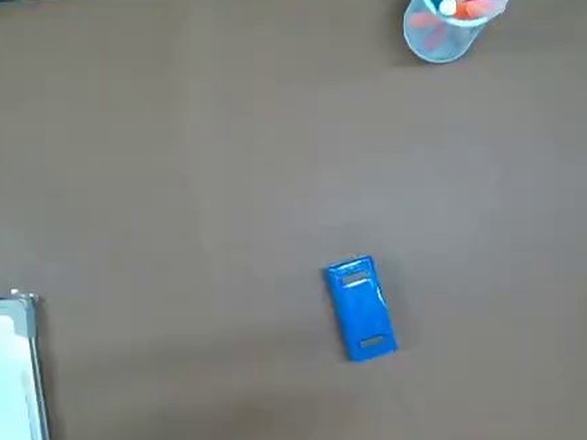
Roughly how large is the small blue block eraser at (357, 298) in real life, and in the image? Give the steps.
Actual size ≈ 10.7 cm
Edge pixels: (347, 261), (374, 357)
Size in pixels = √((374 − 347)² + (357 − 261)²) = 100 px
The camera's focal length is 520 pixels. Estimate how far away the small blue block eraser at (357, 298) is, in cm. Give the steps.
Distance = focal length × actual size ÷ size in pixels = 520 × 10.7 ÷ 100 = 55.6 cm
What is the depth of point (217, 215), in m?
0.59
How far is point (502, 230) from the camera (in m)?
0.59
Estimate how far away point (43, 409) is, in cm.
58.9
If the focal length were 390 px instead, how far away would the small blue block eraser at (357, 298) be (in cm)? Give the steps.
Distance = focal length × actual size ÷ size in pixels = 390 × 10.7 ÷ 100 = 41.7 cm
